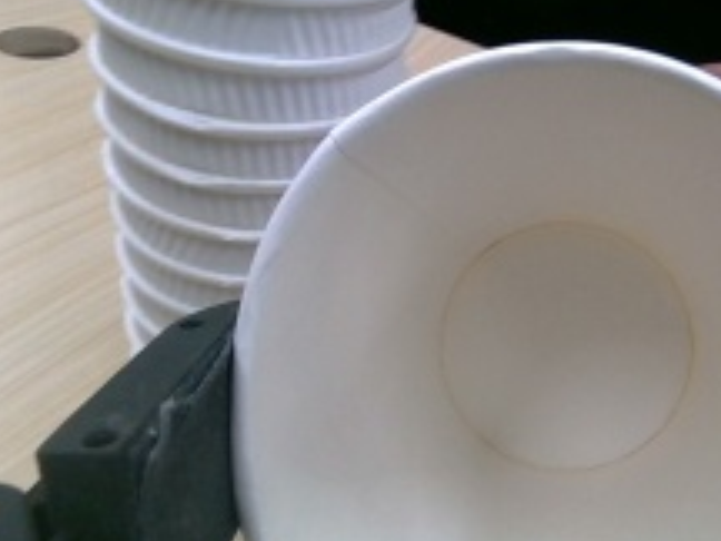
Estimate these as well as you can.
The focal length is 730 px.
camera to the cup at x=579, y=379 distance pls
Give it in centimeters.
It's 11.3 cm away.
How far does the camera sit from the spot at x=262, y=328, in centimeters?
Looks like 8.6 cm.
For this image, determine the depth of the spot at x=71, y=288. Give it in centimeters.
It's about 32.3 cm away.
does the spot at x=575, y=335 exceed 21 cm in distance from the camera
no
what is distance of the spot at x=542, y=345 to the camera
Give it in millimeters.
About 113 mm from the camera.
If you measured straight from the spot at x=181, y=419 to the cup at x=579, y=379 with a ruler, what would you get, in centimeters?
I get 6.5 cm.
